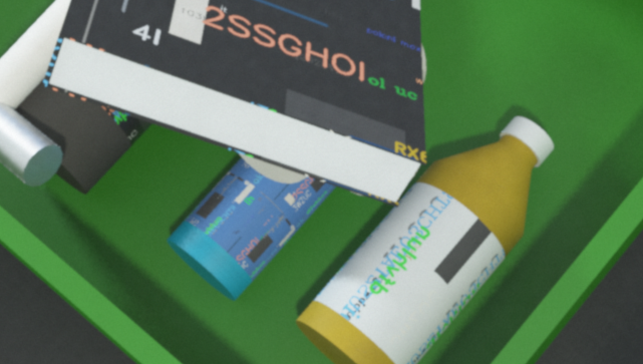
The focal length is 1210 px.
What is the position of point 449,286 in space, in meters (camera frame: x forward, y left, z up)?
(0.669, -0.071, -0.058)

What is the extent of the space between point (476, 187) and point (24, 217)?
287mm

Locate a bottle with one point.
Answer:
(426,260)

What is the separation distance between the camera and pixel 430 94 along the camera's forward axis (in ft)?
2.533

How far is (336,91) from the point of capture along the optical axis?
54.8 centimetres

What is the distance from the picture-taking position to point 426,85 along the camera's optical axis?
2.541ft

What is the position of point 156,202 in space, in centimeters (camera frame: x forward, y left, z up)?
(75.7, 10.3, -1.3)

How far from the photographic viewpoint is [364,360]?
2.139 feet

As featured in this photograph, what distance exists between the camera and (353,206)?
2.460ft

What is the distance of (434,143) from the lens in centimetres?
76.1

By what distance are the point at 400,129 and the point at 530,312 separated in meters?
0.221

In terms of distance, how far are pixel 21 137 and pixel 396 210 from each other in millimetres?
213

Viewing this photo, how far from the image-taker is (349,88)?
553 millimetres

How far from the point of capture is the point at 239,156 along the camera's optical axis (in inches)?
30.11
